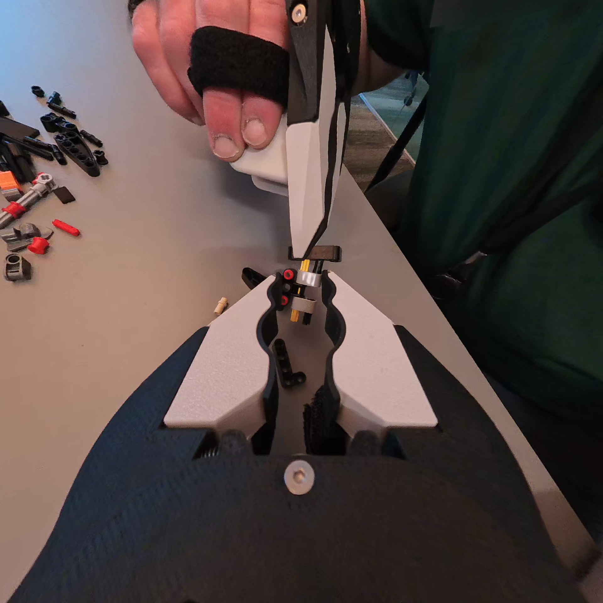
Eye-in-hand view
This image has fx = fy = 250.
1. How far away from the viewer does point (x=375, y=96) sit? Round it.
Approximately 211 centimetres
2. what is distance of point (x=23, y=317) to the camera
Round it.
Approximately 14 centimetres
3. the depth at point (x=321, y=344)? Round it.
Approximately 18 centimetres
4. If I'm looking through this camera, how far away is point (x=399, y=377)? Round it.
Approximately 7 centimetres
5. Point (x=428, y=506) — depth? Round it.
Approximately 5 centimetres
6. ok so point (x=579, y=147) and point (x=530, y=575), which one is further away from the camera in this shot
Point (x=579, y=147)
